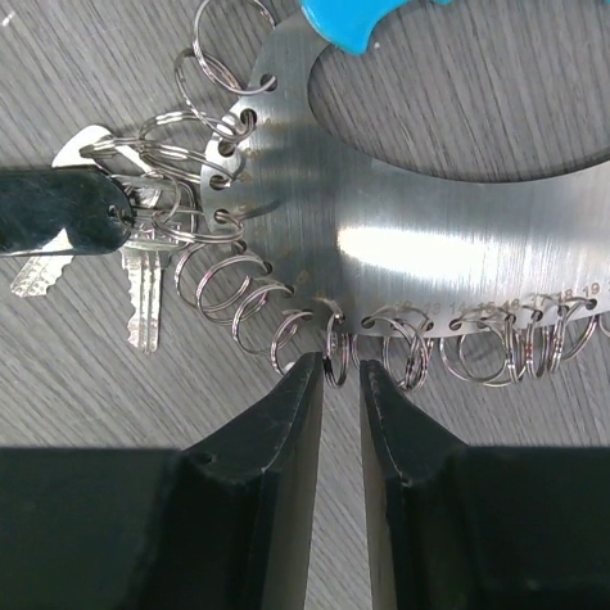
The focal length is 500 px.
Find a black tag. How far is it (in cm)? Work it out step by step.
Pixel: (32, 211)
Edge pixels: (34, 169), (36, 256)
Apparent span = sqrt((36 - 34)**2 + (256 - 169)**2) = 87 px
Actual span ~ 2.2 cm
Distance from the camera = focal length * actual span / apparent span = 500 * 2.2 / 87 = 12.6 cm
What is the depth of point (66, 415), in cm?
15.5
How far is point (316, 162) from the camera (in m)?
0.135
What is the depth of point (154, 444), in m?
0.165
